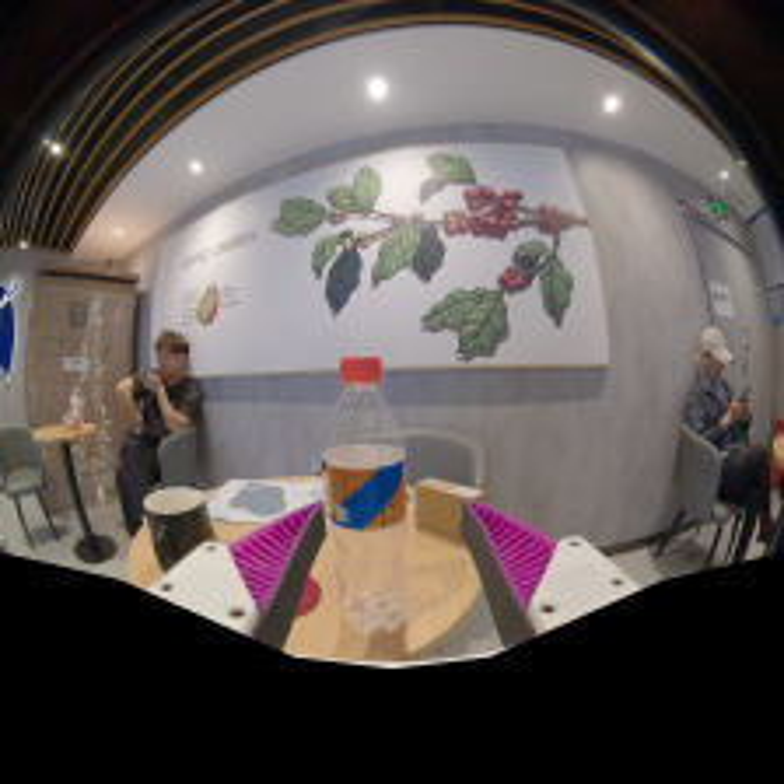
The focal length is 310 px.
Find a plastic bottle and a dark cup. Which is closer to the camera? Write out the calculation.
Plastic bottle: at (362, 446), depth ≈ 20.4 cm
Dark cup: at (176, 519), depth ≈ 25.2 cm
Depths: 20.4 < 25.2
Closer: plastic bottle
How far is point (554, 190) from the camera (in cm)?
111.9
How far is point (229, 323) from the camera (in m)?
1.638
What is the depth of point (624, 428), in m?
1.180
